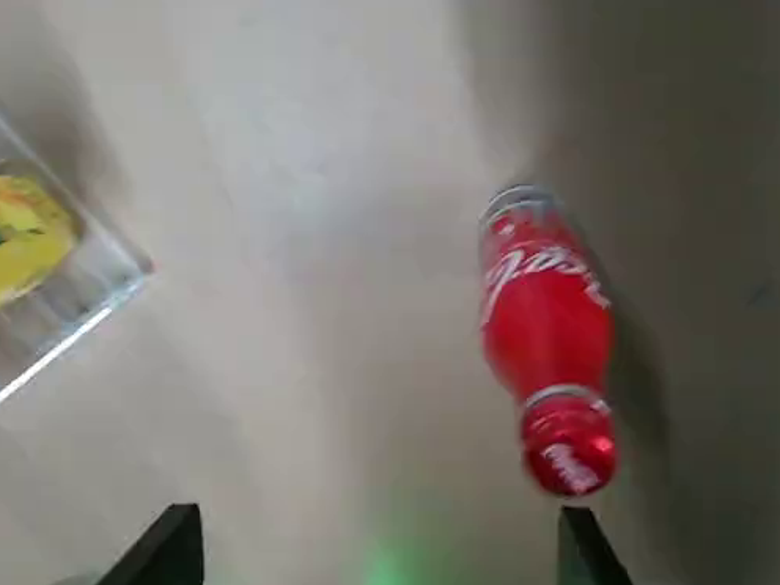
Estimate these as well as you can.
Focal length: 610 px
More than 6.2 cm wide: is that true of the cap near (x=568, y=447)?
A. No B. Yes
-> A. No
Which is the more faraway one, the slim red bottle near (x=544, y=313) or the cap near (x=568, y=447)?
A. the cap B. the slim red bottle
-> B. the slim red bottle
